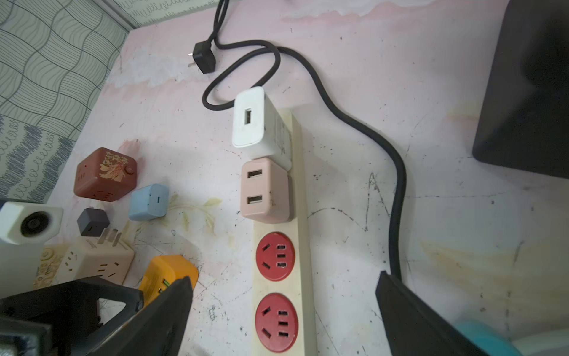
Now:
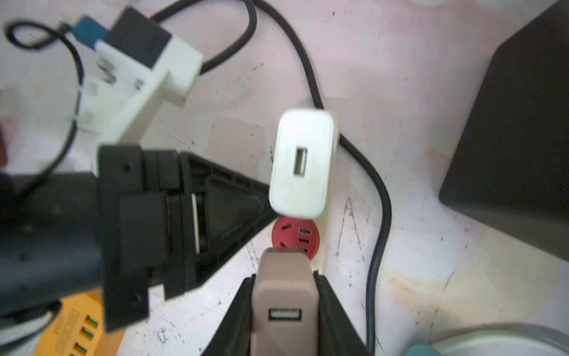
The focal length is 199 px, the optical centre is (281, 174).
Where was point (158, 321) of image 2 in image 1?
[210, 298]
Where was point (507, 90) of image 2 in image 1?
[511, 30]
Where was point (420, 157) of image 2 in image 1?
[443, 123]
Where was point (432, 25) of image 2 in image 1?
[432, 16]
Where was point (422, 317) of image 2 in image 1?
[488, 302]
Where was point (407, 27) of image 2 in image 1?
[407, 25]
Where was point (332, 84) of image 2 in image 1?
[345, 85]
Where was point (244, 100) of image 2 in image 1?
hidden
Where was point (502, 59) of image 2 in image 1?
[509, 12]
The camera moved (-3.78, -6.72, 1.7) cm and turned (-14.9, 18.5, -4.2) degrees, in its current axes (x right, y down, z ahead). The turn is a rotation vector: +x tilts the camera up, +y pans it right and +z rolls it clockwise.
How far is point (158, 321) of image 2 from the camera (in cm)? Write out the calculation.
Same point in image 1: (210, 298)
Lens distortion: small, but non-square pixels can throw off triangulation
Estimated depth ≈ 18.8 cm
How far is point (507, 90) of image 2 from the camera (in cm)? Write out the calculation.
Same point in image 1: (511, 30)
Lens distortion: small, but non-square pixels can throw off triangulation
Estimated depth ≈ 13.9 cm
